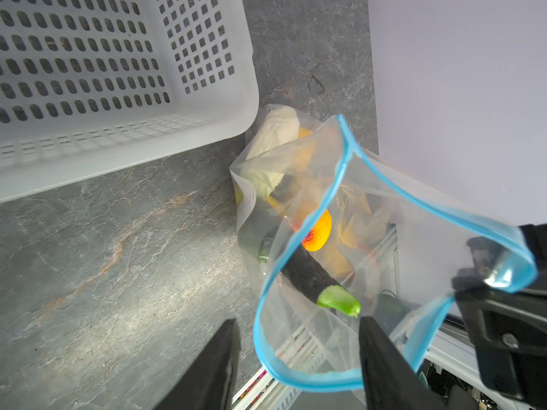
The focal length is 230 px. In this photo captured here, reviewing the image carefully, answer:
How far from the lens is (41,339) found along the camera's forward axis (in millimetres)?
230

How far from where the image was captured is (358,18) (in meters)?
0.492

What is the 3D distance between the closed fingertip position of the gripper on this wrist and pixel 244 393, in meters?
0.379

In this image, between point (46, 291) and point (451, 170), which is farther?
point (451, 170)

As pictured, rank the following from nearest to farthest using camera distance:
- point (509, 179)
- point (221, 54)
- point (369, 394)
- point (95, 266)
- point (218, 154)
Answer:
1. point (369, 394)
2. point (221, 54)
3. point (95, 266)
4. point (218, 154)
5. point (509, 179)

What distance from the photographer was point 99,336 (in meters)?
0.256

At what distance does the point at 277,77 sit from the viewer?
14.40 inches

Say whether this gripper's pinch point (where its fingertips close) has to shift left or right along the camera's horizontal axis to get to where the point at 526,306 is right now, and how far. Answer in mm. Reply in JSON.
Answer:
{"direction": "right", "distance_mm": 108}

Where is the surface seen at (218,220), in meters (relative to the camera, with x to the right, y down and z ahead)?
(-0.073, 0.020, 0.326)

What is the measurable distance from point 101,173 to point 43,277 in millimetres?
140

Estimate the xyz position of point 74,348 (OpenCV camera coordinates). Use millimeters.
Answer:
(-190, 129, 244)

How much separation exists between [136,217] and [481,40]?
67.9cm

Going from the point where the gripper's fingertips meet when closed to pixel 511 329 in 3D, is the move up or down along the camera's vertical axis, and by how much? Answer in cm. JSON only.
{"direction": "down", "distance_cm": 1.8}

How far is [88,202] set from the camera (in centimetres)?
24.0

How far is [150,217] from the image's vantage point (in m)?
0.274

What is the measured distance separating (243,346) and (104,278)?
221 millimetres

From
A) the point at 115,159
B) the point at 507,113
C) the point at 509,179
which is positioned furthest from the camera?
the point at 509,179

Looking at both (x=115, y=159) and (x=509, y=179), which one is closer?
(x=115, y=159)

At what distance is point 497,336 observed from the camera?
5.04 inches

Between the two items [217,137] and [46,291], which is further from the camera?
[46,291]

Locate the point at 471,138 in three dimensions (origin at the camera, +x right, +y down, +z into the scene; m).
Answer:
(0.457, -0.144, 0.488)

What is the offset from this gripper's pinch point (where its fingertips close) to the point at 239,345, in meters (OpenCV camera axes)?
(-0.023, 0.007, 0.009)

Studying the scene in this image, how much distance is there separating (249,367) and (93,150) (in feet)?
1.200

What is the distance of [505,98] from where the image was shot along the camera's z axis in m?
0.432

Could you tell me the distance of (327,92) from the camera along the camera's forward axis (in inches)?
17.61

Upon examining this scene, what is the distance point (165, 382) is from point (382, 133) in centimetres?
66.1

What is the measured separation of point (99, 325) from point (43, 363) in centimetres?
4.3
